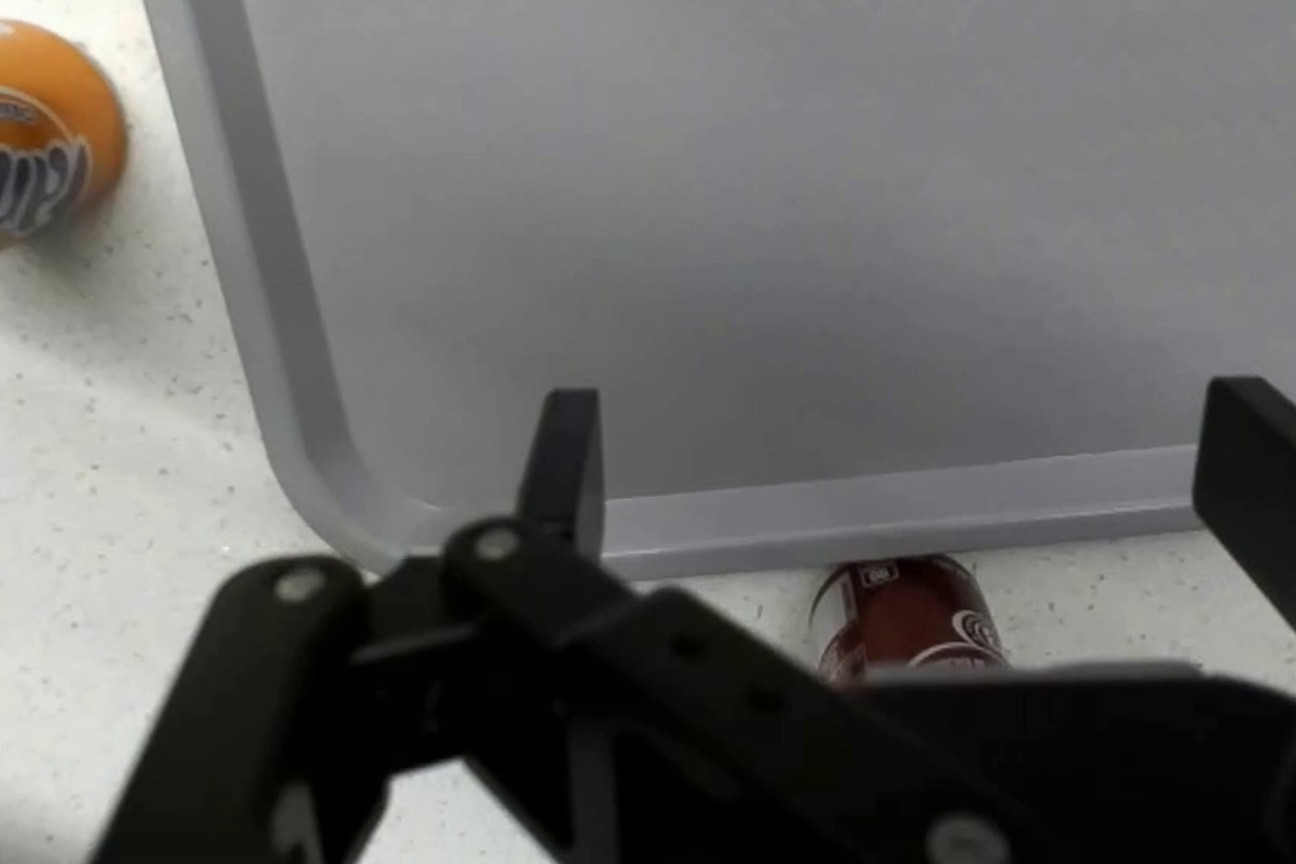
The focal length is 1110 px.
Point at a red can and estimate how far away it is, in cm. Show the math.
Pixel: (901, 617)
Edge pixels: (810, 627), (988, 608)
Span in pixels = sqrt((988 - 810)^2 + (627 - 608)^2) = 179 px
True span: about 5.5 cm
Depth = focal length * true span / span in pixels = 1110 * 5.5 / 179 = 34.1 cm
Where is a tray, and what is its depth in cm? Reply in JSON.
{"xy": [882, 112], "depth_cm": 30.6}
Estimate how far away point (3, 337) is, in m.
0.336
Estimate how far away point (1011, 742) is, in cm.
8.6
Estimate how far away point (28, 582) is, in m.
0.365
